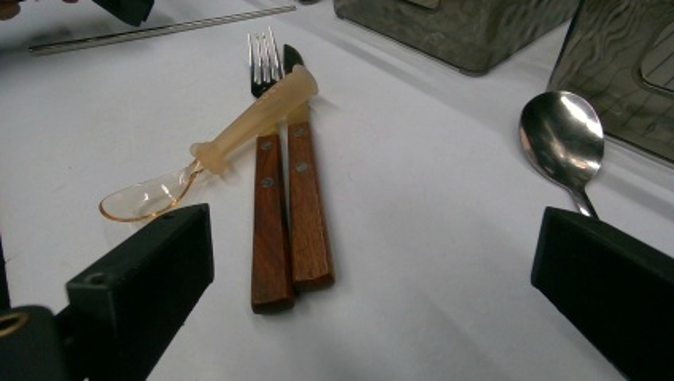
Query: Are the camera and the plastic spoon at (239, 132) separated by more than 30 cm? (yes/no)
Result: No
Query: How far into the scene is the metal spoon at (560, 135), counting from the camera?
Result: The distance from the camera to the metal spoon at (560, 135) comes out to 16 cm.
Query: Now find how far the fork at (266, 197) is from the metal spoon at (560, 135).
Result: The metal spoon at (560, 135) and the fork at (266, 197) are 14 cm apart.
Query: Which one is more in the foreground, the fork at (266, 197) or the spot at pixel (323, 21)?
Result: The nearer to the camera, of the fork at (266, 197) and the spot at pixel (323, 21), is the fork at (266, 197).
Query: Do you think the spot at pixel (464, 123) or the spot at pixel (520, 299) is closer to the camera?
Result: In the comparison between the spot at pixel (464, 123) and the spot at pixel (520, 299), the closer to the camera is the spot at pixel (520, 299).
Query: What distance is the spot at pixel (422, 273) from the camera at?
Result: The scene depth at the spot at pixel (422, 273) is 14 cm.
